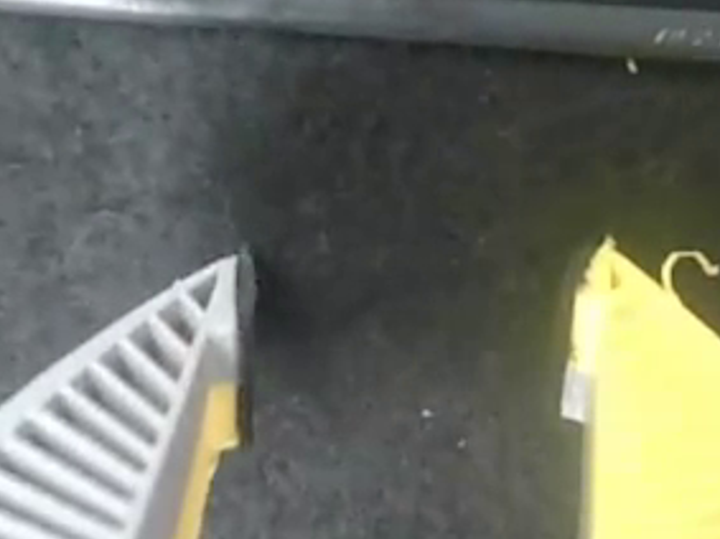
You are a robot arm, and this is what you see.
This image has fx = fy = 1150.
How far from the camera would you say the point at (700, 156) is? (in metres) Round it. Approximately 0.12 m.
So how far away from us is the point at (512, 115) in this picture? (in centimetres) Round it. Approximately 11 cm.
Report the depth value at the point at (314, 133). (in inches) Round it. 5 in.
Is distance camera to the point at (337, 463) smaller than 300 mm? yes
